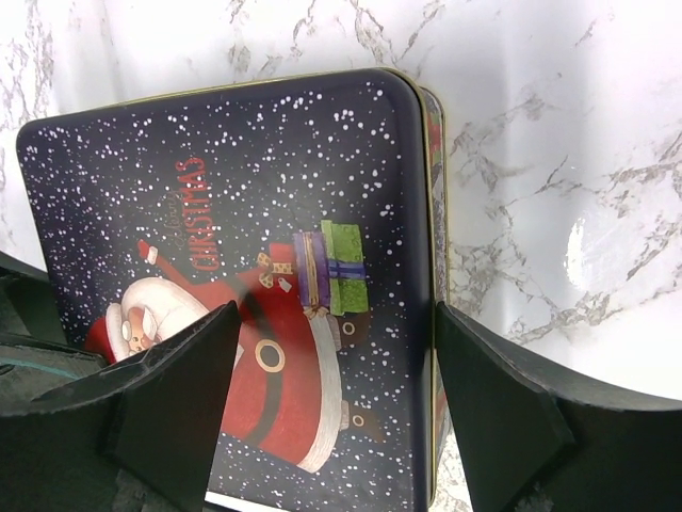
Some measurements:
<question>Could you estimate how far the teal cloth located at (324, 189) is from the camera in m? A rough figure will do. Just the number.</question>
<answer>Not in view.</answer>
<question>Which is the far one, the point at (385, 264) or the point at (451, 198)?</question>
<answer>point at (451, 198)</answer>
